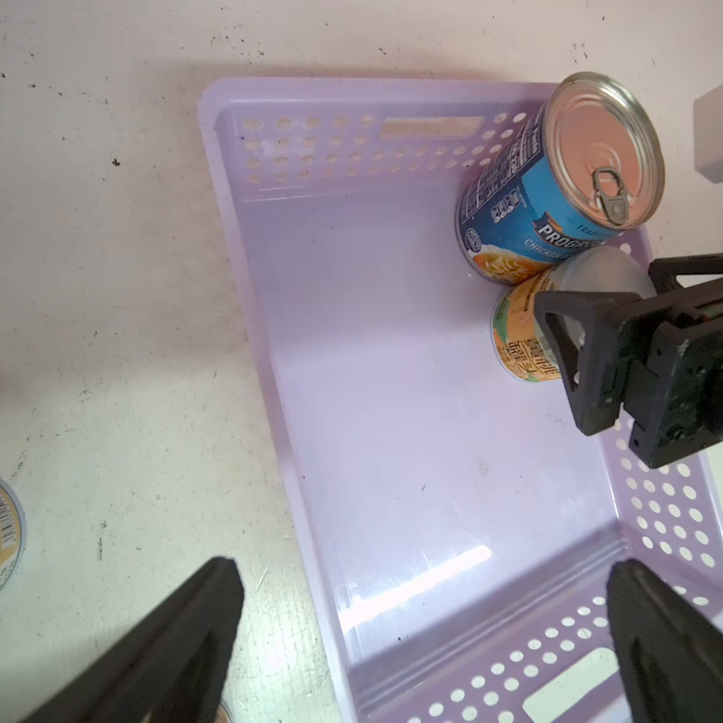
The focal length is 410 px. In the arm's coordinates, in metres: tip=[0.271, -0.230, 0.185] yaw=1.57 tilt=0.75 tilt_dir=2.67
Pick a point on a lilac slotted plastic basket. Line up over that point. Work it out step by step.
Lilac slotted plastic basket: pixel (471, 513)
Going straight down, the gripper lands at: (314, 489)
Offset right in the image ≈ 0.109 m
Offset up in the image ≈ -0.021 m
Image right, in the arm's axes = (cos(yaw), sin(yaw)) = (cos(1.57), sin(1.57)) = (0.001, 1.000)
Image up, in the arm's axes = (-sin(yaw), cos(yaw)) = (-1.000, 0.001)
Move = offset right × image right + offset up × image up = 0.109 × (0.001, 1.000) + (-0.021) × (-1.000, 0.001) = (0.021, 0.109) m
Target = tip + move = (0.271, -0.230) + (0.021, 0.109) = (0.292, -0.121) m
Distance to move = √(0.021² + 0.109²) = 0.111 m
Lined up to begin with (within 0.02 m)? 0.111 ≥ 0.02, so no
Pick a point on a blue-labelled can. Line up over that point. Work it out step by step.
Blue-labelled can: pixel (572, 184)
Going straight down, the gripper lands at: (314, 489)
Offset right in the image ≈ 0.111 m
Offset up in the image ≈ 0.153 m
Image right, in the arm's axes = (cos(yaw), sin(yaw)) = (cos(1.57), sin(1.57)) = (0.001, 1.000)
Image up, in the arm's axes = (-sin(yaw), cos(yaw)) = (-1.000, 0.001)
Move = offset right × image right + offset up × image up = 0.111 × (0.001, 1.000) + 0.153 × (-1.000, 0.001) = (-0.153, 0.111) m
Target = tip + move = (0.271, -0.230) + (-0.153, 0.111) = (0.118, -0.119) m
Distance to move = √((-0.153)² + 0.111²) = 0.189 m
Lined up to begin with (within 0.02 m)? 0.189 ≥ 0.02, so no
